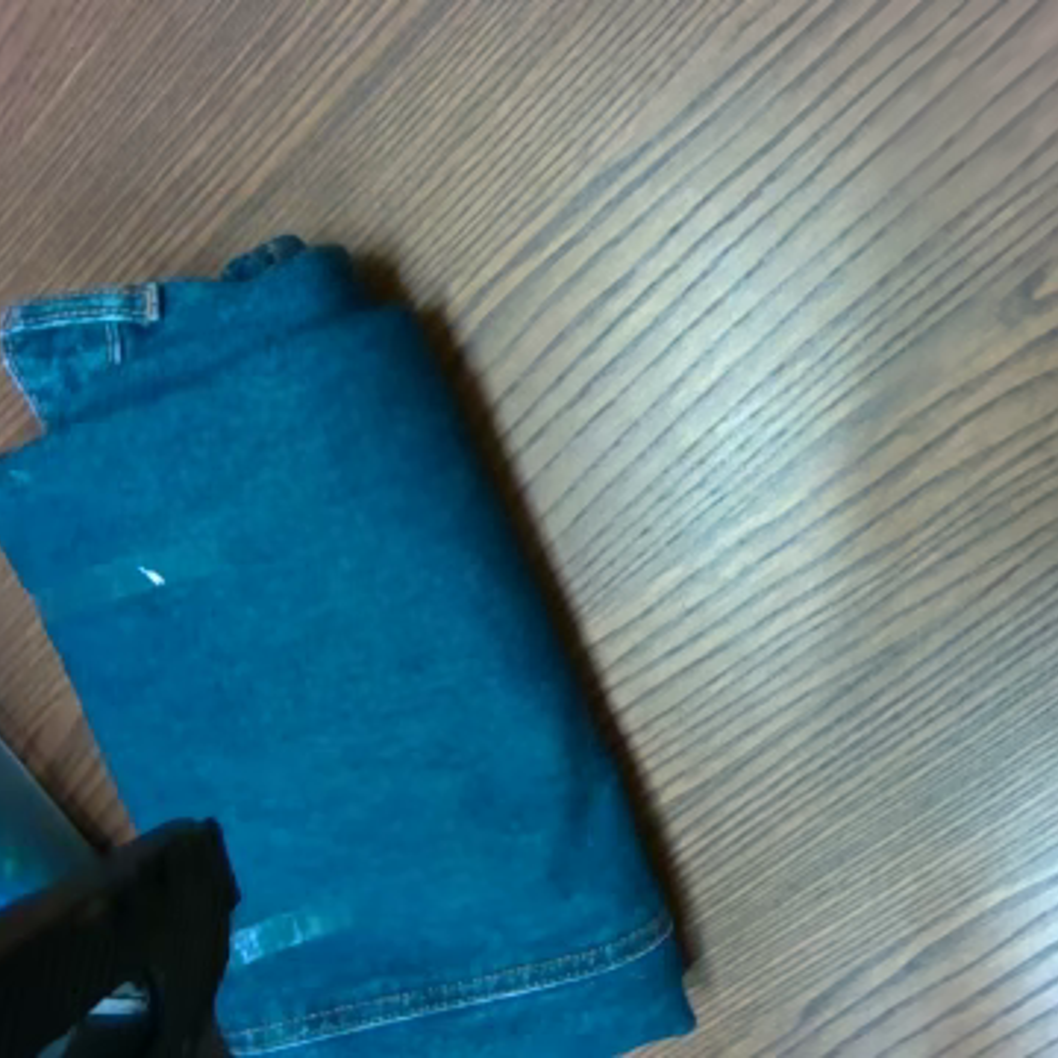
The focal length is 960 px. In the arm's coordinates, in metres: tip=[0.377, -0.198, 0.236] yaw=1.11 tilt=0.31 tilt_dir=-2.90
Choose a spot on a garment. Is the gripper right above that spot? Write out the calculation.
Garment: at (242, 512)
Spot straight below the gripper: (821, 493)
Offset right in the image ≈ -0.183 m
Offset up in the image ≈ -0.004 m
Image right, in the arm's axes = (cos(yaw), sin(yaw)) = (cos(1.11), sin(1.11)) = (0.445, 0.896)
Image up, in the arm's axes = (-sin(yaw), cos(yaw)) = (-0.896, 0.445)
Move = offset right * image right + offset up * image up = -0.183 * (0.445, 0.896) + (-0.004) * (-0.896, 0.445) = (-0.078, -0.166) m
Target = tip + move = (0.377, -0.198) + (-0.078, -0.166) = (0.299, -0.364) m
Distance to move = sqrt((-0.078)^2 + (-0.166)^2) = 0.183 m
Lined up (within 0.02 m)? 0.183 >= 0.02, so no
